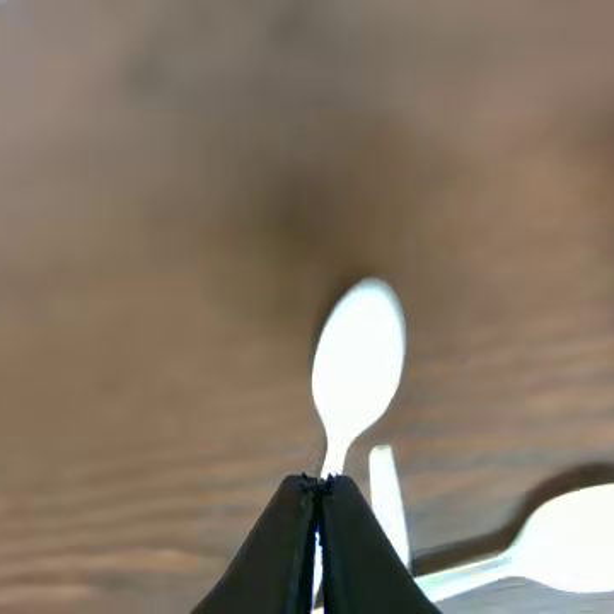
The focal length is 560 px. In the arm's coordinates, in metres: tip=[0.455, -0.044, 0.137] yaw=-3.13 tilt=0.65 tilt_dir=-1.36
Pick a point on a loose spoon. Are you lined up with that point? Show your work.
Loose spoon: pixel (596, 538)
Going straight down, the gripper lands at: (358, 448)
Gap right in the image ≈ 0.096 m
Gap up in the image ≈ -0.033 m
Image right, in the arm's axes = (cos(yaw), sin(yaw)) = (cos(-3.13), sin(-3.13)) = (-1.000, -0.012)
Image up, in the arm's axes = (-sin(yaw), cos(yaw)) = (0.012, -1.000)
Move = gap right × image right + gap up × image up = 0.096 × (-1.000, -0.012) + (-0.033) × (0.012, -1.000) = (-0.096, 0.032) m
New position = tip + move = (0.455, -0.044) + (-0.096, 0.032) = (0.359, -0.012) m
Length of the move = √((-0.096)² + 0.032²) = 0.101 m
Lined up (within 0.02 m)? 0.101 ≥ 0.02, so no
